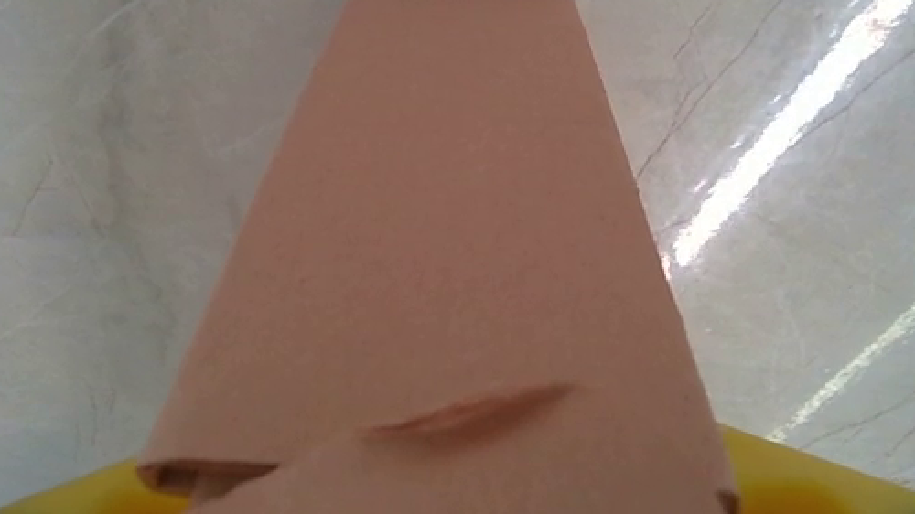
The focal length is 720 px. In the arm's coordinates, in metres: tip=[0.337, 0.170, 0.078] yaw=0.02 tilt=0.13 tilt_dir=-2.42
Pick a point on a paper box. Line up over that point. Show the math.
Paper box: pixel (460, 282)
Going straight down, the gripper lands at: (491, 168)
Offset right in the image ≈ 0.001 m
Offset up in the image ≈ 0.034 m, after correcting for the viewing angle (in raw pixels, the point is below the landing spot)
Image right, in the arm's axes = (cos(yaw), sin(yaw)) = (cos(0.02), sin(0.02)) = (1.000, 0.020)
Image up, in the arm's axes = (-sin(yaw), cos(yaw)) = (-0.020, 1.000)
Move = offset right × image right + offset up × image up = 0.001 × (1.000, 0.020) + 0.034 × (-0.020, 1.000) = (0.000, 0.034) m
Target = tip + move = (0.337, 0.170) + (0.000, 0.034) = (0.337, 0.204) m
Distance to move = √(0.000² + 0.034²) = 0.034 m
Already lined up (within 0.02 m)? 0.034 ≥ 0.02, so no
